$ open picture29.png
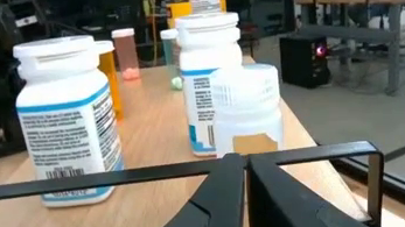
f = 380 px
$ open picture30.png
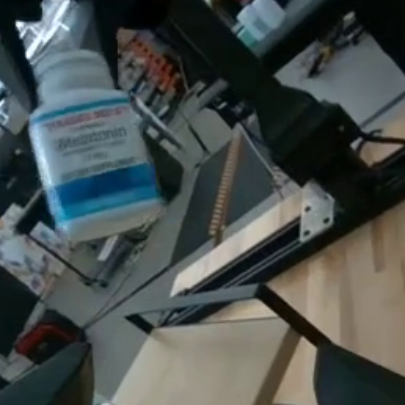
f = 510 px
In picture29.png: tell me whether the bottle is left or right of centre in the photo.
left
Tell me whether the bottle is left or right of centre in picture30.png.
left
